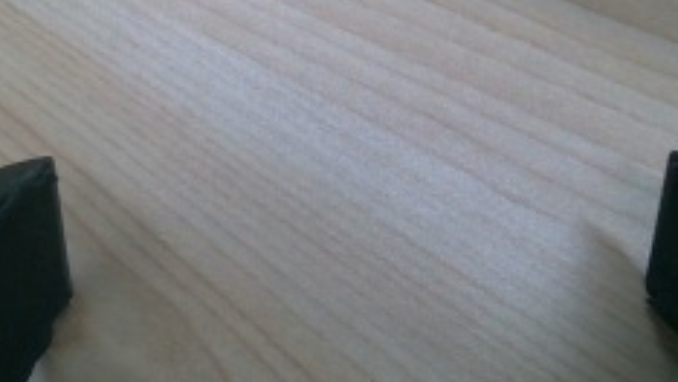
pixel x=505, y=1 distance from viewpoint - 12.4 cm
pixel x=70, y=342 vs pixel x=215, y=53 nearer - pixel x=70, y=342
pixel x=363, y=285 camera range - 10.1 cm
lens-to-pixel x=401, y=21 distance - 12.1 cm
true distance pixel x=215, y=53 to pixel x=70, y=342 - 5.6 cm
pixel x=543, y=122 z distance from camera - 11.4 cm
Distance (pixel x=363, y=285, pixel x=543, y=122) - 4.4 cm
